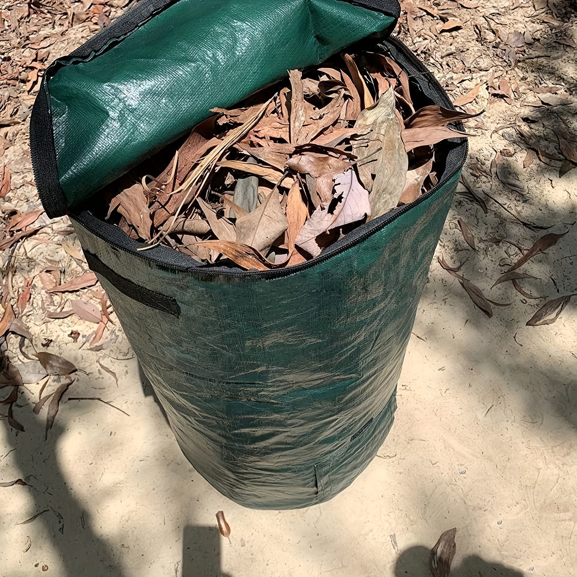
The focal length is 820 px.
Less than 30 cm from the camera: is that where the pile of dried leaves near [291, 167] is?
no
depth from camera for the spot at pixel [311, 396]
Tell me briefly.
Estimated at 81.3 cm.
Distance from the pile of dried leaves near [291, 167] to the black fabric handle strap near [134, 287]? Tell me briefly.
About 17.9 cm.
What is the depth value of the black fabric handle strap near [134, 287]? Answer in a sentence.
Its depth is about 71.8 cm.
